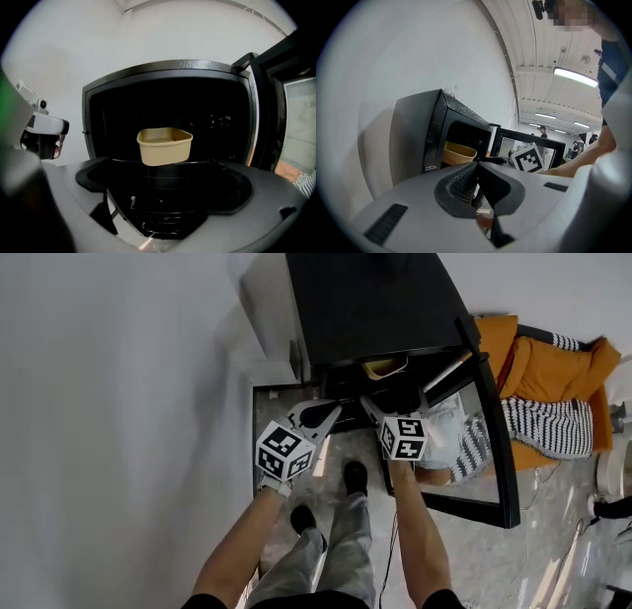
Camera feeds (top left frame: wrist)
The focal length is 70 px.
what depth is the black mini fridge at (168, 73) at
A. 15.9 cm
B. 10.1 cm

B

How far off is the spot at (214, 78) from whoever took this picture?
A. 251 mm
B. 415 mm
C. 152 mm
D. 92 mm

D

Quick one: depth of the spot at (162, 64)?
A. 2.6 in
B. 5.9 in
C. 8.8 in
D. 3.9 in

D

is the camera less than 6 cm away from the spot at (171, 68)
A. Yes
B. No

B

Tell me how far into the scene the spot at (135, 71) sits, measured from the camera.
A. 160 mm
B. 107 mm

B

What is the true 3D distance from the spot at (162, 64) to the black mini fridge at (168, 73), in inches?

0.7 in

